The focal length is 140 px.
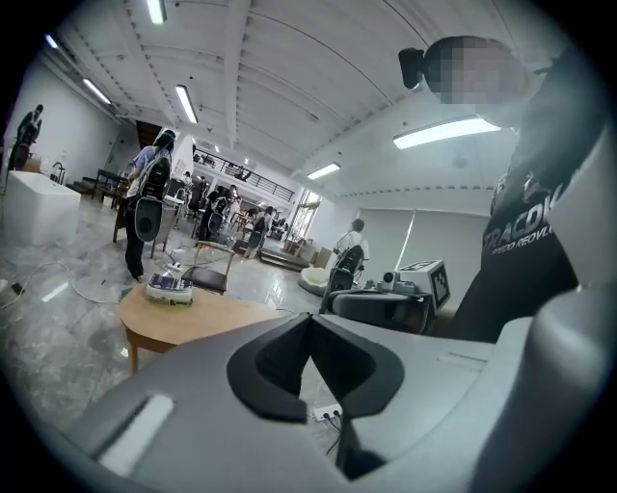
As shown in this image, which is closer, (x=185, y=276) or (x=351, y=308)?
(x=351, y=308)

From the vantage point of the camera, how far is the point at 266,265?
3.959m

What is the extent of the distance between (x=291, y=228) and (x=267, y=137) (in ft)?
12.074

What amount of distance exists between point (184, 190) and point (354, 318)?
196.86 inches

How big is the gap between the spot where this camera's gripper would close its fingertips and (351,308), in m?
0.070

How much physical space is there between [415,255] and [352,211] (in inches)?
92.42

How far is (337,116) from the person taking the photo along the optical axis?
1725 mm

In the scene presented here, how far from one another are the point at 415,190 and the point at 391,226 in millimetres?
1009

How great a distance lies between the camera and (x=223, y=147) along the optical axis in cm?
336.9

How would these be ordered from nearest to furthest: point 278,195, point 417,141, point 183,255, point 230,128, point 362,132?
point 417,141 < point 362,132 < point 183,255 < point 230,128 < point 278,195

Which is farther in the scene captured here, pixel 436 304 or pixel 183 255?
pixel 183 255

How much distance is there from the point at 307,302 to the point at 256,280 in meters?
1.087

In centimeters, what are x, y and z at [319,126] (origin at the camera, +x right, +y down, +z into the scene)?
(19.7, -199.6, 207.0)

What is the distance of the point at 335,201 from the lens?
5.059 metres

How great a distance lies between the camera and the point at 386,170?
2.540 meters

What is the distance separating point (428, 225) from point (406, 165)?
133.8cm

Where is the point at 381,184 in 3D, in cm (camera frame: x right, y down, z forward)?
(175.2, -143.4, 312.8)

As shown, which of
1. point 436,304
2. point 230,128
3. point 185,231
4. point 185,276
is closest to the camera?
point 436,304

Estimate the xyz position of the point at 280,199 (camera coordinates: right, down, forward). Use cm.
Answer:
(-134.3, -214.8, 679.1)

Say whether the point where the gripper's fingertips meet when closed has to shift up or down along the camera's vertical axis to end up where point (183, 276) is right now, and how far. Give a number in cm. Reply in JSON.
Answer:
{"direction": "down", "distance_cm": 22.2}

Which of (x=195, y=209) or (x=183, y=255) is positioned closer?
(x=183, y=255)

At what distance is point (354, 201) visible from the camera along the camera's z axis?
4406 mm

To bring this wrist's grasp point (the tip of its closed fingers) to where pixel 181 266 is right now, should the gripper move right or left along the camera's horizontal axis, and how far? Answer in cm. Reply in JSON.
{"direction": "left", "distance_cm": 189.1}

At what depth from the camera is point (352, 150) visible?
2.381 m

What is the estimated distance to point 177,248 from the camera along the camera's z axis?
88.66 inches

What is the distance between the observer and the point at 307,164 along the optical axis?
3437 mm

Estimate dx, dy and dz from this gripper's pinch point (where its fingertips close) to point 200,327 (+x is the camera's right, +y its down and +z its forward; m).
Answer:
(-0.567, 0.382, 0.482)
